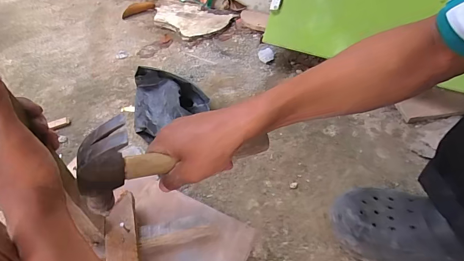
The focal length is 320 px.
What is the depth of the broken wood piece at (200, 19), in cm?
109.8
